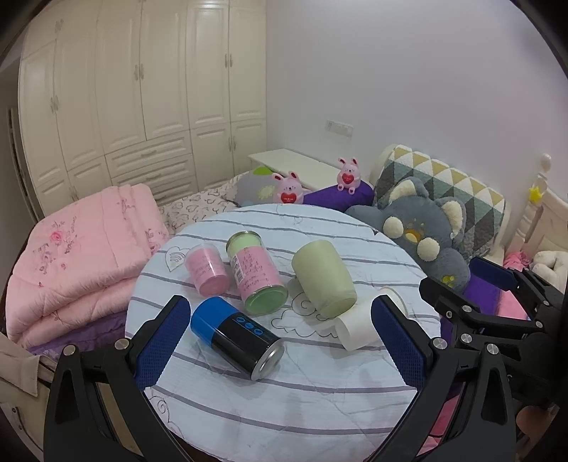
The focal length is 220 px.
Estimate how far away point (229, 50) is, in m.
1.40
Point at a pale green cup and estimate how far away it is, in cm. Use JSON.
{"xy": [320, 270], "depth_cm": 30.6}
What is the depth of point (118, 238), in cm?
72.9
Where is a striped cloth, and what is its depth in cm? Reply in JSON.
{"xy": [330, 403], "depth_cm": 19.7}
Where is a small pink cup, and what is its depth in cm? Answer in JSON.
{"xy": [204, 263], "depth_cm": 32.0}
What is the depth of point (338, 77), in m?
1.17
